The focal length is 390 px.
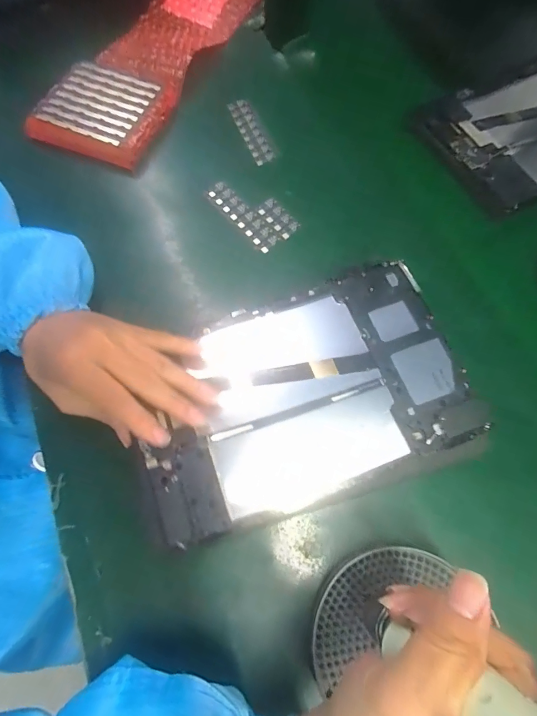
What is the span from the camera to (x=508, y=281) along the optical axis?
0.354 metres

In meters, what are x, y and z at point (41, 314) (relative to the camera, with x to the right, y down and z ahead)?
(-0.165, -0.032, 0.275)

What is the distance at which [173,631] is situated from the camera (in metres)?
0.269

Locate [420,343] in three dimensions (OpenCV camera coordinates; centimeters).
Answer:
(11.6, -1.2, 30.4)

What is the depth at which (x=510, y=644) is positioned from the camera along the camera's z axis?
0.167 meters

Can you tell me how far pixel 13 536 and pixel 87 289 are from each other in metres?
0.192

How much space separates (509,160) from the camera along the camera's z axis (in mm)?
386

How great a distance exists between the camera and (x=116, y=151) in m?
0.383

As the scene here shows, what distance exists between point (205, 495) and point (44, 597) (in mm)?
142

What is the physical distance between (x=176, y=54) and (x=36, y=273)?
310 mm

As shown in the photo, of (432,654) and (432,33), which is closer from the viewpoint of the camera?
(432,654)

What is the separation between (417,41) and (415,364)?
0.709 meters

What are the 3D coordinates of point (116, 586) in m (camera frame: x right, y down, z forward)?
(-0.107, 0.160, 0.273)

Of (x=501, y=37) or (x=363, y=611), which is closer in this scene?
(x=363, y=611)

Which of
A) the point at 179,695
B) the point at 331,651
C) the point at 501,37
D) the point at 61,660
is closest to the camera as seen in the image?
the point at 179,695

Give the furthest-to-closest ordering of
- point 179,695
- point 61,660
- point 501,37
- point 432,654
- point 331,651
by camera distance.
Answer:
point 501,37 → point 61,660 → point 331,651 → point 179,695 → point 432,654

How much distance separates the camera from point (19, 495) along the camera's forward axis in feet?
0.968

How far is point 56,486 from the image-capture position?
28.6 cm

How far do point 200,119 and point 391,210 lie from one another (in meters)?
0.321

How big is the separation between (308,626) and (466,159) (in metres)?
0.431

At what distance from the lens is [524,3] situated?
56.3 centimetres

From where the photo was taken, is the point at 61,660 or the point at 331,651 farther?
the point at 61,660

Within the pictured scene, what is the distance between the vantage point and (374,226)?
489 mm
